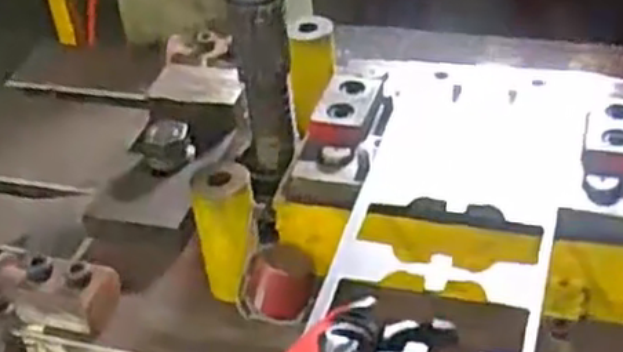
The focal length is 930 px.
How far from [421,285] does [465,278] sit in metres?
0.025

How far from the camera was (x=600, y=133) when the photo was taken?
2.022ft

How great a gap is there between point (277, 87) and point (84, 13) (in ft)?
2.756

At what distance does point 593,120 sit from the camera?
0.630 m

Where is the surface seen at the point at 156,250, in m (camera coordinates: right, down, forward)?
(-0.116, 0.055, 0.687)

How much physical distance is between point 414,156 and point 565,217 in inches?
4.17

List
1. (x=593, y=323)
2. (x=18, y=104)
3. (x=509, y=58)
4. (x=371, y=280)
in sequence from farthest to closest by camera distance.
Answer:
(x=509, y=58) → (x=18, y=104) → (x=593, y=323) → (x=371, y=280)

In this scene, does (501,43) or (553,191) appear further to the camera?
(501,43)

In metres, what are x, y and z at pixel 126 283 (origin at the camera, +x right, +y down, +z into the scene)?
(-0.137, 0.079, 0.677)

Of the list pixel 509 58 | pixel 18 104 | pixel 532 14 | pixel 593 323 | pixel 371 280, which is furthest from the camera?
pixel 532 14

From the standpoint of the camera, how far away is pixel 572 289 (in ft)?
1.956

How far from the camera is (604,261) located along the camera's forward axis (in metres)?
0.586

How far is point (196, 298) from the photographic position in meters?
0.646

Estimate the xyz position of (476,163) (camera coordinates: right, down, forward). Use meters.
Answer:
(0.108, -0.008, 0.619)

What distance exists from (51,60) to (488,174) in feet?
3.242

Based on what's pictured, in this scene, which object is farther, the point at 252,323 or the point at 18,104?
the point at 18,104

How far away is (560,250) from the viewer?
588 millimetres

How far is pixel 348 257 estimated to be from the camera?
0.548 metres

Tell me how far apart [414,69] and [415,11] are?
184.2 cm

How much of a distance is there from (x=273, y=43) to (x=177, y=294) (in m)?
0.187

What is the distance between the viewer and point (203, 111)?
0.767 m

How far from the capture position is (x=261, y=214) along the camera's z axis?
615 mm

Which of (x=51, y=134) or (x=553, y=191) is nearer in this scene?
(x=553, y=191)
